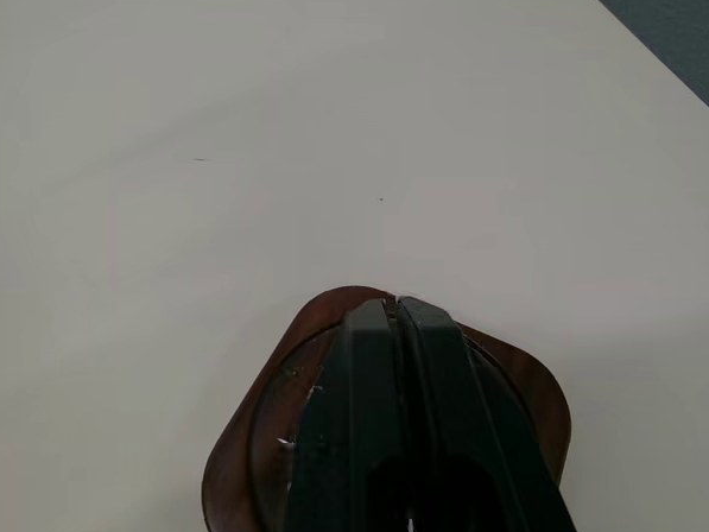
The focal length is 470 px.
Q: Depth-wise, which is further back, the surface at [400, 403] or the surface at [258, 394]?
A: The surface at [258, 394].
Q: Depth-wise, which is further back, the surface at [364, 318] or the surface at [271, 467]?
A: The surface at [271, 467].
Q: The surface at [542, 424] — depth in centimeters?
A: About 11.5 centimetres.
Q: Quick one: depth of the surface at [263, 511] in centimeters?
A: About 10.3 centimetres.
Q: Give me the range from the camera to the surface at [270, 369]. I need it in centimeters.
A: About 11.5 centimetres.
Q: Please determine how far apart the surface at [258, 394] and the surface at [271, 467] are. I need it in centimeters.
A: About 1.7 centimetres.
